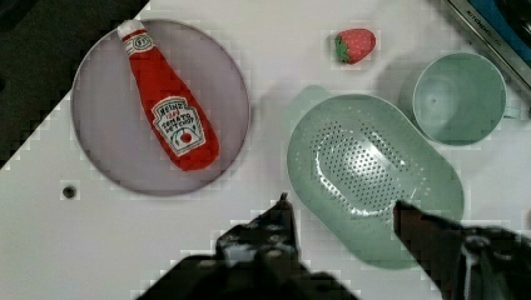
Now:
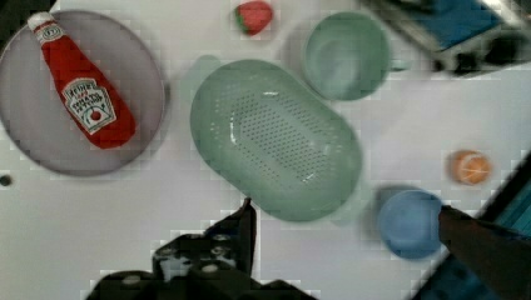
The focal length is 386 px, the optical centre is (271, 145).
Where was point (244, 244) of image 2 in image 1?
on the gripper
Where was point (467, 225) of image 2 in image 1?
on the gripper
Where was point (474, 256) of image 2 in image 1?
on the gripper
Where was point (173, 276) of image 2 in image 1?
on the gripper
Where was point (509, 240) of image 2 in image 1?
on the gripper
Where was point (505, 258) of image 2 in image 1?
on the gripper
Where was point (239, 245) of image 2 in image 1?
on the gripper
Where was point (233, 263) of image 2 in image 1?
on the gripper
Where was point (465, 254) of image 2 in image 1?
on the gripper
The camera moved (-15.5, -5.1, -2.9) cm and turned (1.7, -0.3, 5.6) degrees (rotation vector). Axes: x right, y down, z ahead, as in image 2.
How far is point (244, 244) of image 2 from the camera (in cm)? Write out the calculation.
Same point in image 1: it moves with the camera, so can't triangulate
Estimated depth ≈ 12.1 cm
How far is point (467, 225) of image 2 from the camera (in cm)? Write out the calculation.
Same point in image 1: it moves with the camera, so can't triangulate
Estimated depth ≈ 14.9 cm
